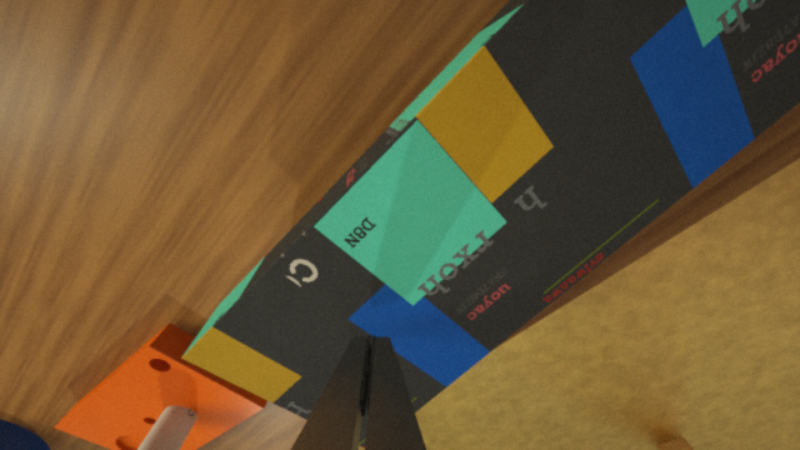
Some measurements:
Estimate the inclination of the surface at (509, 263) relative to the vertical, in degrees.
Approximately 80 deg.
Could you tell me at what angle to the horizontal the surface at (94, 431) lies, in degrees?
Approximately 0 deg.
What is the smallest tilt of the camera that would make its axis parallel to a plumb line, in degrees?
Approximately 28 deg.
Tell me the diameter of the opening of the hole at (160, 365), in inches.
Approximately 0.5in.
